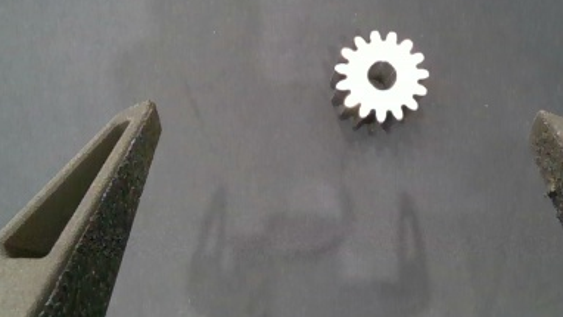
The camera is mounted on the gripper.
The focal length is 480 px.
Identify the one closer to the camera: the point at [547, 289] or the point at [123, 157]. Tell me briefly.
The point at [123, 157] is closer to the camera.
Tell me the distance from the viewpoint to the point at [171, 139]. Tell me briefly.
The depth is 27.4 cm.
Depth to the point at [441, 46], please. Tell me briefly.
That's 27.9 cm.
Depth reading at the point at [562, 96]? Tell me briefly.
It's about 27.7 cm away.
